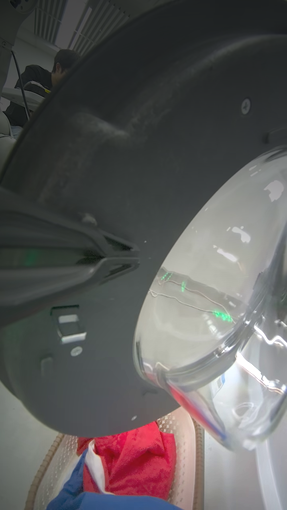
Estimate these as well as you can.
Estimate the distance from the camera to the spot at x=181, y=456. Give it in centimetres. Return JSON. {"value_cm": 37}
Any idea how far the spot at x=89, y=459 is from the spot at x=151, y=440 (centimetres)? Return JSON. {"value_cm": 12}
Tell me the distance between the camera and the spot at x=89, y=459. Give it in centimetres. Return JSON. {"value_cm": 32}
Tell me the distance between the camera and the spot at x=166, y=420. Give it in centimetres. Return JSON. {"value_cm": 43}
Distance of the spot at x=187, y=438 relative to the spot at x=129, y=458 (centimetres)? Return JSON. {"value_cm": 12}
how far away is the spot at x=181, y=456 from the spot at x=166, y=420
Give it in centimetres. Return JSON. {"value_cm": 7}
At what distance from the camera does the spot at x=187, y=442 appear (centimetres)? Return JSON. {"value_cm": 38}
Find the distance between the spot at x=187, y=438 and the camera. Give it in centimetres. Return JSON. {"value_cm": 39}
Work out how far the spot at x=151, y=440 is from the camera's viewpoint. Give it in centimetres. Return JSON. {"value_cm": 37}
